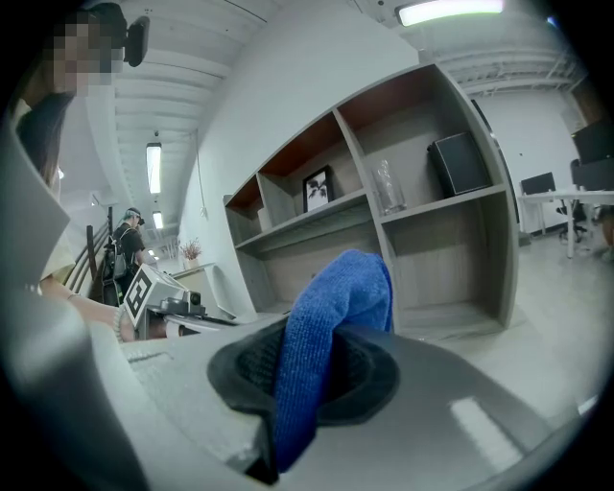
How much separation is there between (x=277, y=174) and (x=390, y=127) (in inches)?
15.81

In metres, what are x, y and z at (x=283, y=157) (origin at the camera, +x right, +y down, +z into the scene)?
(-0.075, -0.278, 0.413)

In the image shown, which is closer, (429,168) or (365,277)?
(365,277)

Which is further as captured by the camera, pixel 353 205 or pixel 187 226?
pixel 187 226

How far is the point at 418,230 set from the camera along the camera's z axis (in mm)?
325

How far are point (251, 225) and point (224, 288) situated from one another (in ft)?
3.701

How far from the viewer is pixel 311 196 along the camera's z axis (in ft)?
1.527

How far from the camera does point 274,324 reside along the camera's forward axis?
87mm

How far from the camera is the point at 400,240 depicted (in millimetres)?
359

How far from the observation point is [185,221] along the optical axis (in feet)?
7.845

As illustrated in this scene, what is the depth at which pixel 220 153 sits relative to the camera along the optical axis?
98.6 cm

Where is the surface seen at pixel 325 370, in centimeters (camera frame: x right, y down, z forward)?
(1.1, 7.6, 7.1)

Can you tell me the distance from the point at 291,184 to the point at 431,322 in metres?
0.633

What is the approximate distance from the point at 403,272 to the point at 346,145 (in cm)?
41.5

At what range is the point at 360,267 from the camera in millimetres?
95

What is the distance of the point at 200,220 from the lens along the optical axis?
159.1cm

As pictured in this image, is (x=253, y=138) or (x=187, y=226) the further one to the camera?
(x=187, y=226)

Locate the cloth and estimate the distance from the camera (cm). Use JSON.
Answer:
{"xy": [340, 288], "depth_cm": 8.3}
